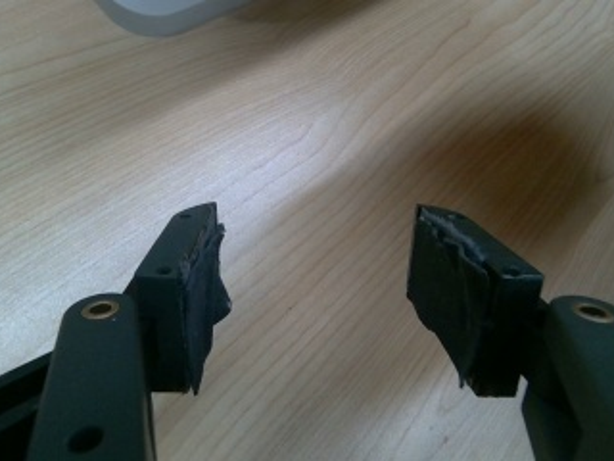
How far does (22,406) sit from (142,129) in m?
0.132

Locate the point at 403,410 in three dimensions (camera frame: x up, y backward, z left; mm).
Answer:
(-72, -169, -38)

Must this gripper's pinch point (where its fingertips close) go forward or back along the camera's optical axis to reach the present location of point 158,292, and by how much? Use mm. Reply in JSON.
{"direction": "back", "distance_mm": 44}

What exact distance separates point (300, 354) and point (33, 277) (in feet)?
0.327

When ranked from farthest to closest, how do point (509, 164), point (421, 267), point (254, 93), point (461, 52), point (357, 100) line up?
point (461, 52)
point (509, 164)
point (357, 100)
point (254, 93)
point (421, 267)

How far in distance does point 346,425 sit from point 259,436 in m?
0.034

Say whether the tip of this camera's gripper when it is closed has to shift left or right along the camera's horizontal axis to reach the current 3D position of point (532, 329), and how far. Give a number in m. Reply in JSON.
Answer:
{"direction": "right", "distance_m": 0.039}

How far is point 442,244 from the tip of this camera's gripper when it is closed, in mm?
37

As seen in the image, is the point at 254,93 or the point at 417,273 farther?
the point at 254,93

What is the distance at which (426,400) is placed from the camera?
0.572 feet

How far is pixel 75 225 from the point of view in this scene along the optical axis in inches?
5.77

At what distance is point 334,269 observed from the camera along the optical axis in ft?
0.590

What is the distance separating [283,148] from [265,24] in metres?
0.075

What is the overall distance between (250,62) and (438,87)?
112mm

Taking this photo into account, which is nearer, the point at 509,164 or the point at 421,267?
the point at 421,267

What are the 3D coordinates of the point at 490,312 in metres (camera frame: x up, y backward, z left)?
(-0.014, -0.076, -0.032)

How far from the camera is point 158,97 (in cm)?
17.8

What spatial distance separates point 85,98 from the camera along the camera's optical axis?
0.165 meters

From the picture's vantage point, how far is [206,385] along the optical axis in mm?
145

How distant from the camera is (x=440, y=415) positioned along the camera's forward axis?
17.4 centimetres

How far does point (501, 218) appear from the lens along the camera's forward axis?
0.228 metres

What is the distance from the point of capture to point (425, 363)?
0.591ft

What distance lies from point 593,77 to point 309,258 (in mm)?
270

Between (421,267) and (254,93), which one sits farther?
(254,93)

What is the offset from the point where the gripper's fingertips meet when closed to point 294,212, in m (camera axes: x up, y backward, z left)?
(0.015, -0.068, 0.006)

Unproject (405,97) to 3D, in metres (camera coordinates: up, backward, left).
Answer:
(0.073, -0.234, -0.054)

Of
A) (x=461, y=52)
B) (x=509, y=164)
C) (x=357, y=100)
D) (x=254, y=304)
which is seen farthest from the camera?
(x=461, y=52)
